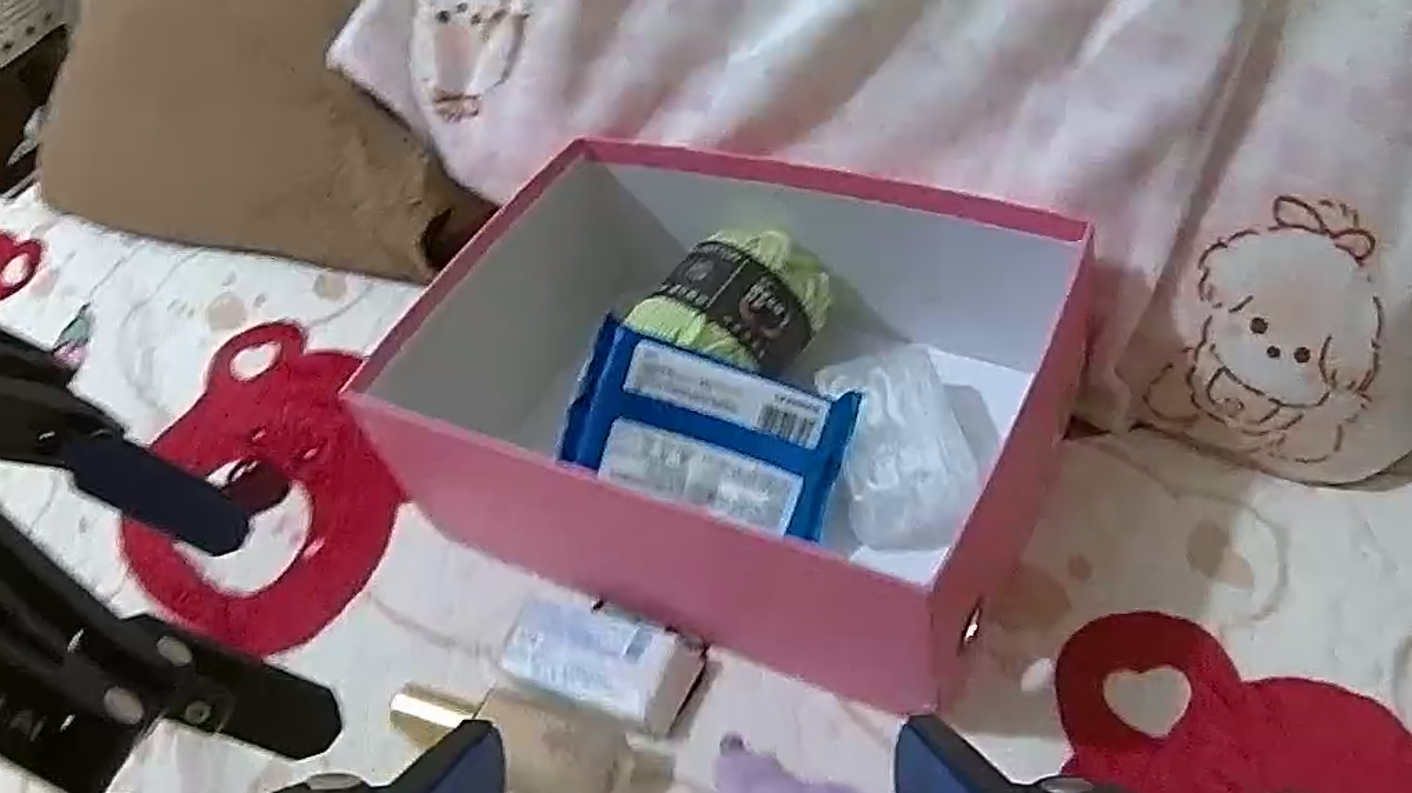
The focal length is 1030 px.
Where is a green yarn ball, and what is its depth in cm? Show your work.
Location: (750, 286)
Edge pixels: (674, 269), (825, 324)
Span in the image = sqrt((825 - 674)^2 + (324 - 269)^2) = 161 px
Physical span: about 8.0 cm
Depth = focal length * physical span / span in the image = 1030 * 8.0 / 161 = 51.2 cm
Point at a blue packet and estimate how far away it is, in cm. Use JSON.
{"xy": [710, 430], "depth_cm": 45.6}
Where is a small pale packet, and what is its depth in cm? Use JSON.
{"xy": [591, 654], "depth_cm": 43.6}
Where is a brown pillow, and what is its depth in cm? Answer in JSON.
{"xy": [228, 53], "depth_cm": 66.3}
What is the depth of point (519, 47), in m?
0.531
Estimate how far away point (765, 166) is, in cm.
48.2
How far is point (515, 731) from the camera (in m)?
0.410
